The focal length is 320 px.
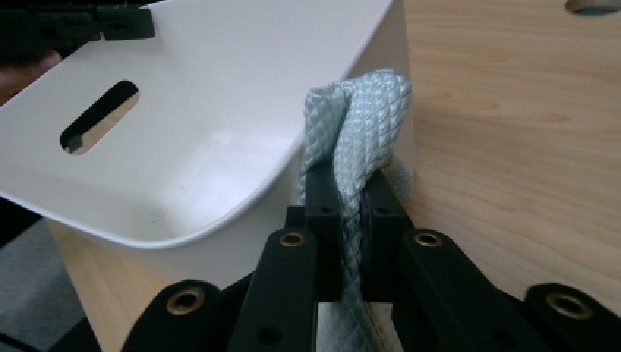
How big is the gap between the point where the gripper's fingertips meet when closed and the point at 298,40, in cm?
17.8

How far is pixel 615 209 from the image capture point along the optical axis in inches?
7.52

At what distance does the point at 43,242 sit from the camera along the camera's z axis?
1.436 meters

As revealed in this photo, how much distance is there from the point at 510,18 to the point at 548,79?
0.113 metres

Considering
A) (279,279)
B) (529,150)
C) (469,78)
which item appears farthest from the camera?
(469,78)

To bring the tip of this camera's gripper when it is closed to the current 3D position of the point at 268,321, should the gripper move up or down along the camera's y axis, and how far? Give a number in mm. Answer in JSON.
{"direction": "down", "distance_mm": 16}

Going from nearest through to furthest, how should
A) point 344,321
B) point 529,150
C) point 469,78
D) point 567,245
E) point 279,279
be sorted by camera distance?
point 279,279 → point 344,321 → point 567,245 → point 529,150 → point 469,78

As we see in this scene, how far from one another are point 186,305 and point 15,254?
1938mm

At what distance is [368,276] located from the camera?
0.079 m

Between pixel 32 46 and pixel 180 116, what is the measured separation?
0.128m

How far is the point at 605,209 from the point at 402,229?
0.197 m

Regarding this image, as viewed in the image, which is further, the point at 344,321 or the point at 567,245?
the point at 567,245

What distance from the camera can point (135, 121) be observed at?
0.299m

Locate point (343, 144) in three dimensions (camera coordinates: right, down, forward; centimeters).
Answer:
(1.0, -1.0, 9.8)

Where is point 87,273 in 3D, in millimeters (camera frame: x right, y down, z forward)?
(-217, 95, 307)

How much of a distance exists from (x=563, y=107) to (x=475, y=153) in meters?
0.078

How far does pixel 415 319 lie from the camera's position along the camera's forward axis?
6.9cm

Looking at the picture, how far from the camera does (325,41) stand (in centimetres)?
24.1

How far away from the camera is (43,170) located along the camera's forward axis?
0.803 ft

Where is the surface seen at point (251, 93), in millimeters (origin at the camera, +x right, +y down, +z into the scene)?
(-57, -80, 308)

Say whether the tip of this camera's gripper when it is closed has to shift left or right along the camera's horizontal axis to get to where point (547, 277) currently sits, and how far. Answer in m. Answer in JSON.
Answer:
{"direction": "right", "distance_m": 0.127}

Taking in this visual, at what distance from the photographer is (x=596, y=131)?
0.227 metres

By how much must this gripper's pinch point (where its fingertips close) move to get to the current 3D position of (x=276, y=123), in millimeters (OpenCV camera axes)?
(-43, -59, 211)

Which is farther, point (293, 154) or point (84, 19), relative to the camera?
point (84, 19)

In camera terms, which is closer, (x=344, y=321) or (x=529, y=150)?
(x=344, y=321)

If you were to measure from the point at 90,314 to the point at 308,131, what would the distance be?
291 mm

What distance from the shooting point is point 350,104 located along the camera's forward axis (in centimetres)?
10.3
